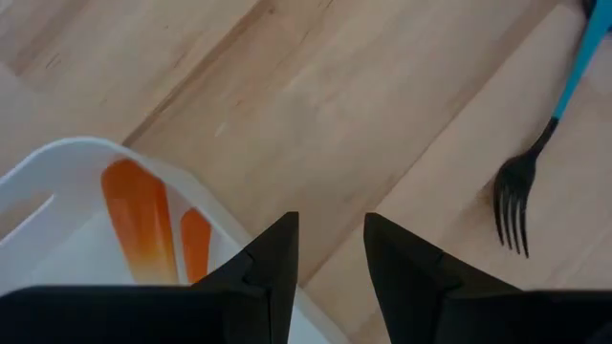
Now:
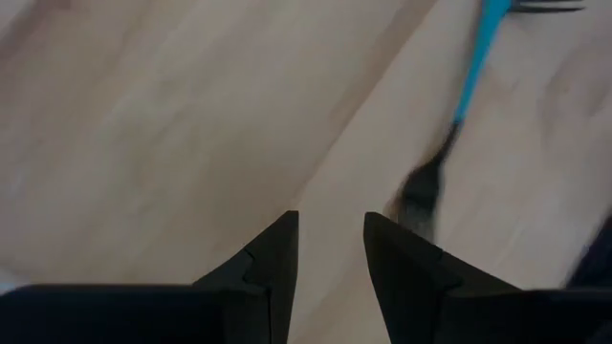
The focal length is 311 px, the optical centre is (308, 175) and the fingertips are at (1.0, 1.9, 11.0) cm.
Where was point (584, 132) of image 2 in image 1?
out of view
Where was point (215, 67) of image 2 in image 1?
[365, 61]
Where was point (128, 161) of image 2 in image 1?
[295, 123]
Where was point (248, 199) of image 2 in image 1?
[369, 165]
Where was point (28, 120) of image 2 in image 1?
[237, 86]
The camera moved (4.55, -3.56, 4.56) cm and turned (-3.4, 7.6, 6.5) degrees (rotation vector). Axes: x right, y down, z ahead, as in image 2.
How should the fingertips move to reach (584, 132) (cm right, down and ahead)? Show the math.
Same point in image 1: out of view, so can't triangulate
Depth by eye ≈ 20.8 cm
Right of the camera ≈ 18.8 cm
Down from the camera ≈ -2.9 cm
From the fingertips = (right, down, depth) - fingertips = (18.8, -2.9, 20.8) - (1.0, 1.9, 11.0) = (17.8, -4.8, 9.8) cm
Would closing now pinch that exact spot? no
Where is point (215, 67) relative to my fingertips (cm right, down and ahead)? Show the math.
Same point in image 1: (365, 61)
Lens distortion: small
With the camera's turn undone = (365, 61) rotated by (3.4, -7.6, -6.5) degrees = (310, 38)
Parallax in x = 310 - 215 = 95 px
Pixels from centre = 310 - 308 = 2 px
Depth = (focal length · move right - pixels from centre · move ahead) / parallax = (311 · 4.55 - 2 · 4.56) / 95 = (1415.05 - 9.12) / 95 = 1405.93 / 95 = 14.8 cm
Right of the camera = (x - centre x) · depth / focal length = (215 - 308) · 14.8 / 311 = -4.4 cm
Down from the camera = (y - centre y) · depth / focal length = (67 - 175) · 14.8 / 311 = -5.1 cm
From the fingertips = (right, down, depth) - fingertips = (-4.4, -5.1, 14.8) - (1.0, 1.9, 11.0) = (-5.4, -7.0, 3.8) cm
Would closing now pinch that exact spot? no
